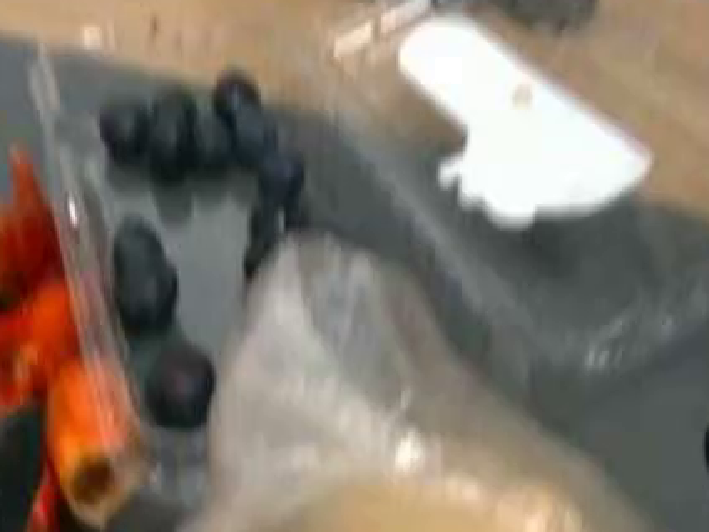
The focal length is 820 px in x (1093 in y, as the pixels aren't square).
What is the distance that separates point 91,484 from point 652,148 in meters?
0.20

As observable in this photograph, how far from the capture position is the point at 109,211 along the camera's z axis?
0.917 ft

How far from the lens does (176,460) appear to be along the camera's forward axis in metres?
0.18

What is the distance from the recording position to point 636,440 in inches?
8.90

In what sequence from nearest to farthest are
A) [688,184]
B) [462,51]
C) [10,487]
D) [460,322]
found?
[10,487] < [460,322] < [688,184] < [462,51]

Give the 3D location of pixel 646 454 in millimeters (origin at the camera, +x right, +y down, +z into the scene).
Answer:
(79, 39, 223)

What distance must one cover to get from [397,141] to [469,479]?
7.50 inches

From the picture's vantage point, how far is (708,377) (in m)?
0.25

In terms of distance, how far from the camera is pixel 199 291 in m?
0.25

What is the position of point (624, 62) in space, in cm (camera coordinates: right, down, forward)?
(9.7, -5.4, 30.9)

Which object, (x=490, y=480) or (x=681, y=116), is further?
(x=681, y=116)

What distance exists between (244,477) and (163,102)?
8.31 inches

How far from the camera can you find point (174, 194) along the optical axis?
289 millimetres

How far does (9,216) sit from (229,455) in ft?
0.45

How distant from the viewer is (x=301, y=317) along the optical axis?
127 millimetres

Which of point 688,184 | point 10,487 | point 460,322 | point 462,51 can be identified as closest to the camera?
point 10,487

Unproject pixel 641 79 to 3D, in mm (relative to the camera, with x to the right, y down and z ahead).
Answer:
(101, -49, 302)

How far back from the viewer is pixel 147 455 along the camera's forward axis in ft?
0.59

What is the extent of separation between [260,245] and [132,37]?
18.9 cm

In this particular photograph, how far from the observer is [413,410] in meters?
0.12

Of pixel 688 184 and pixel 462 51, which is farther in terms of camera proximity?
pixel 462 51

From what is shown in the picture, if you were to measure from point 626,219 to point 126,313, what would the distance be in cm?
15.9

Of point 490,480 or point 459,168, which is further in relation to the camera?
point 459,168
